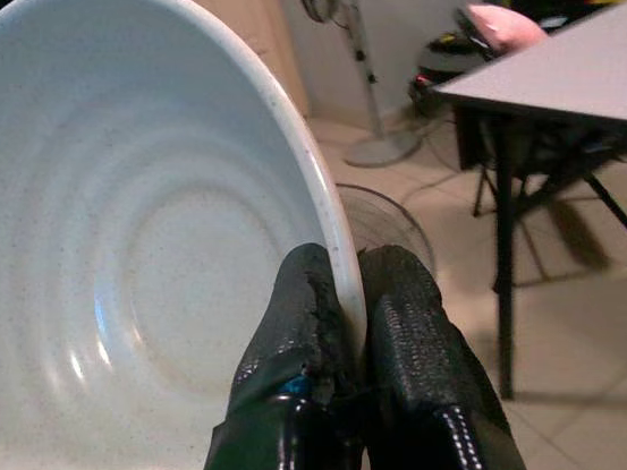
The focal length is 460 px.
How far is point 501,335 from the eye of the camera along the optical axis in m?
0.843

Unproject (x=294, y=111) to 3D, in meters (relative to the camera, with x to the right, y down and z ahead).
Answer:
(-0.003, -0.020, 0.073)

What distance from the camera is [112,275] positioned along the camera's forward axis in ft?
0.479

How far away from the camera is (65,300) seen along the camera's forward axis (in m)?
0.150

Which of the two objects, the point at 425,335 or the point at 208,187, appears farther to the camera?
the point at 208,187

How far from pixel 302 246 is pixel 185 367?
0.076m

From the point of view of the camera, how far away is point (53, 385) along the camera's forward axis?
15.0 cm

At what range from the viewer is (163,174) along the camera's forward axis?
13.2 centimetres

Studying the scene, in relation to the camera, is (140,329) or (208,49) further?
(140,329)

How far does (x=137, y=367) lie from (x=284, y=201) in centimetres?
7.7

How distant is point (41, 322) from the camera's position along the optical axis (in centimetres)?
15.1

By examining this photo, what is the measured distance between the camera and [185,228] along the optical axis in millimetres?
132

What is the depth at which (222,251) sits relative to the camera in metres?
0.126

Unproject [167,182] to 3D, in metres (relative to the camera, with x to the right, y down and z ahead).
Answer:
(-0.042, -0.015, 0.132)

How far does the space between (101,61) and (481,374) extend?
0.111m

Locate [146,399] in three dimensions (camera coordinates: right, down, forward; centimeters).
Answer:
(-5.1, 5.0, 14.1)

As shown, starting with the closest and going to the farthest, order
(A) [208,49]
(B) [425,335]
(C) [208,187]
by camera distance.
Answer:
1. (B) [425,335]
2. (A) [208,49]
3. (C) [208,187]

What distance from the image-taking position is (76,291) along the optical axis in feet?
0.491

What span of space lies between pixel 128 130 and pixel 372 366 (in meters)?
0.101

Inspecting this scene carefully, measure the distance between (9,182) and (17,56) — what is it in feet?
0.142

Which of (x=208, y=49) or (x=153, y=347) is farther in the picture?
(x=153, y=347)

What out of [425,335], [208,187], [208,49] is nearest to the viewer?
[425,335]

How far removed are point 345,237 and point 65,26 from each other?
0.284ft
